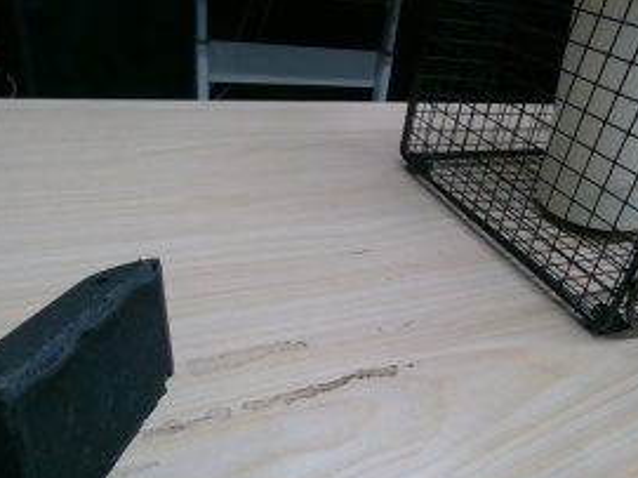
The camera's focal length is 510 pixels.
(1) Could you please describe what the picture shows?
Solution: The picture shows a light wood-grain tabletop with dark streaks, a black wire basket containing a pale cylinder on the right, a dark gripper finger at the lower left, and a grey frame against a dark background.
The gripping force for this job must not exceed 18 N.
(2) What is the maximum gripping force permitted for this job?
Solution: The maximum permitted gripping force is 18 N.
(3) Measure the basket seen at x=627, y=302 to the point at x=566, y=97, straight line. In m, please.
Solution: Around 0.152 meters.
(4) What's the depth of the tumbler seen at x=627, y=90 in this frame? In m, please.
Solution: Around 0.284 meters.
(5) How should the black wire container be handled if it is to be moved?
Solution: It should be lifted slowly and kept level so that the pale cylindrical object inside does not tip over.
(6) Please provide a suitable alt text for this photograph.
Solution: A black wire mesh basket holding a pale cylindrical object stands on a light wood-grain surface, with a dark gripper finger in the foreground.
